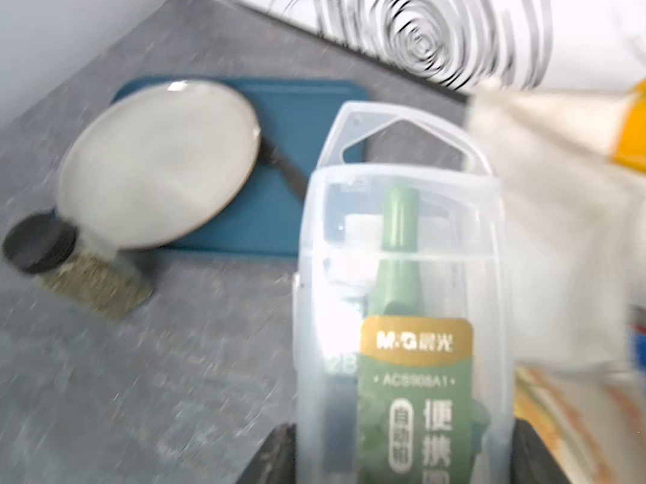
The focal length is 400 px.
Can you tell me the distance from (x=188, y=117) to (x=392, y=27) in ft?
0.861

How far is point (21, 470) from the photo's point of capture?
370 mm

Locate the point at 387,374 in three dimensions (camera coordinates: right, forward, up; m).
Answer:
(0.013, 0.077, -0.024)

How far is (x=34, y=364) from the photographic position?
40.8cm

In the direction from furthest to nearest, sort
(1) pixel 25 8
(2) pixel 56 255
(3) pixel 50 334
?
(1) pixel 25 8 > (3) pixel 50 334 > (2) pixel 56 255

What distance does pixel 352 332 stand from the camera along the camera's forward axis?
8.5 cm

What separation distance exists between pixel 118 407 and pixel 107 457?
0.033 metres

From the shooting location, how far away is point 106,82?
563 mm

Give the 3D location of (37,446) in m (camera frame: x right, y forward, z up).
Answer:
(-0.217, 0.376, -0.148)

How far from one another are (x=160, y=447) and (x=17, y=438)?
118mm

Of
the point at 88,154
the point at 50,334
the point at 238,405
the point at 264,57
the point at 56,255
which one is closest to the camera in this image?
the point at 56,255

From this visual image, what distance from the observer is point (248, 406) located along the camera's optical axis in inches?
13.74

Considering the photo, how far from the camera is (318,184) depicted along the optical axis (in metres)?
0.092

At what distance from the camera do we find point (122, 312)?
1.317 ft

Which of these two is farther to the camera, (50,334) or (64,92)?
(64,92)

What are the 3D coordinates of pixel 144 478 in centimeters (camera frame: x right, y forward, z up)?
(-12.8, 34.5, -16.5)

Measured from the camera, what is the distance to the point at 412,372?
7.6 centimetres

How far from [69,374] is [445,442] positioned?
0.403 metres

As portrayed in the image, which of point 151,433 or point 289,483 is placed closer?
point 289,483

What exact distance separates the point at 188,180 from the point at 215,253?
8.9cm

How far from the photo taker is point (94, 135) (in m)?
0.488

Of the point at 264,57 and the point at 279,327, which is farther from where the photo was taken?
the point at 264,57

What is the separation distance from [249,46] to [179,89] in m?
0.114
